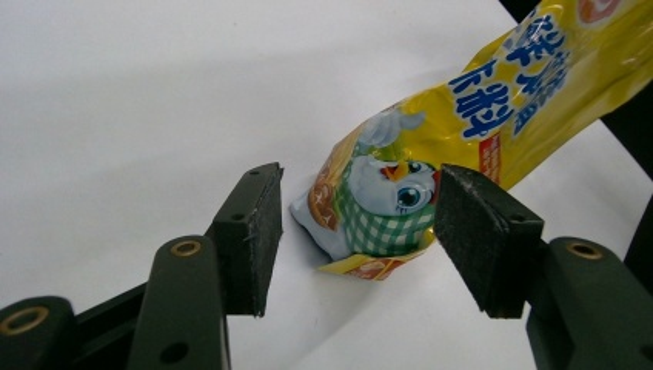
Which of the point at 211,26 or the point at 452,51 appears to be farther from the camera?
the point at 452,51

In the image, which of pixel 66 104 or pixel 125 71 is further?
pixel 125 71

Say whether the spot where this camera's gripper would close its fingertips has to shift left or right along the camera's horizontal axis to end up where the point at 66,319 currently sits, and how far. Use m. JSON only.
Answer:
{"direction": "left", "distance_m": 0.054}

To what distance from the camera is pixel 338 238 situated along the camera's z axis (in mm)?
178

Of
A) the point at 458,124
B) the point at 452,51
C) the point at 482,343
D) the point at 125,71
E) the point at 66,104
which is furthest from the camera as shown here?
the point at 452,51

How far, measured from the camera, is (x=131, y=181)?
0.578 feet

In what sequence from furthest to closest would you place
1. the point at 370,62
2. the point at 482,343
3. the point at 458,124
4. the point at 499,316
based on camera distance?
the point at 370,62, the point at 482,343, the point at 458,124, the point at 499,316

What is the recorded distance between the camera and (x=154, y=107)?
0.657 ft

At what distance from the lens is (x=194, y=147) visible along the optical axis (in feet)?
0.659

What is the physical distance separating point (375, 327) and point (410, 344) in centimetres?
2.7

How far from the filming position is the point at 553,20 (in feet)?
0.454

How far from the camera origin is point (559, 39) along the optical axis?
13.4cm

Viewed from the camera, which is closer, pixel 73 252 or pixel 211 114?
pixel 73 252

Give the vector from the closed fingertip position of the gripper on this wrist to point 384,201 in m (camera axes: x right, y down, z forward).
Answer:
(0.017, 0.005, 0.044)

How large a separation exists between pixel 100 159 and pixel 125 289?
2.73 inches

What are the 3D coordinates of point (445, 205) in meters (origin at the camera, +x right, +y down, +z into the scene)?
(0.036, 0.006, 0.100)

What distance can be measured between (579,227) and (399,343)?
0.288 metres

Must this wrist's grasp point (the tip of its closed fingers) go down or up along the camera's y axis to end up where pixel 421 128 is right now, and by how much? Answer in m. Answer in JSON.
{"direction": "up", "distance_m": 0.029}

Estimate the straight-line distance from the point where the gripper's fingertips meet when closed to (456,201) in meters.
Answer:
0.032

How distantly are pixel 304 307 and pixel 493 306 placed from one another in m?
0.128

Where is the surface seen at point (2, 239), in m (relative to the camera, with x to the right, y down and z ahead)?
(-0.139, 0.023, 0.143)

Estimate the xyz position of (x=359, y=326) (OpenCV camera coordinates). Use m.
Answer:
(0.020, 0.083, 0.198)

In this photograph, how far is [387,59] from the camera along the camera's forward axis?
336 millimetres

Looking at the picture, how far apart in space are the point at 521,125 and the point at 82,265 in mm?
194

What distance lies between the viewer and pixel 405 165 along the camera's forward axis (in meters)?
0.157

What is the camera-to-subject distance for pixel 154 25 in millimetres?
227
